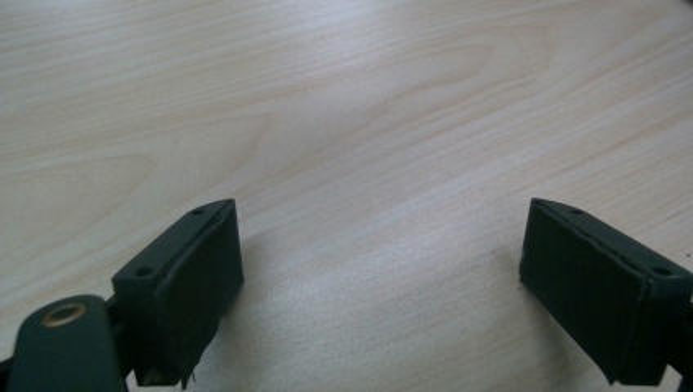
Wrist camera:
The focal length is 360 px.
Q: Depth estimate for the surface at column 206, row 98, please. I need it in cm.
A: Approx. 14 cm
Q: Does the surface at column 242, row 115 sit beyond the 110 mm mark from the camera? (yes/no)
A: Yes
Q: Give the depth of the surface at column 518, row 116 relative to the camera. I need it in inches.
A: Approx. 5 in
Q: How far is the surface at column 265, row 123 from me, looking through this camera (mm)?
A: Approx. 136 mm
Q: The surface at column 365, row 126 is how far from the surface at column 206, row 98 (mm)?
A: Approx. 64 mm
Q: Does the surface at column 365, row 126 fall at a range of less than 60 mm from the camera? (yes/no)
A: No
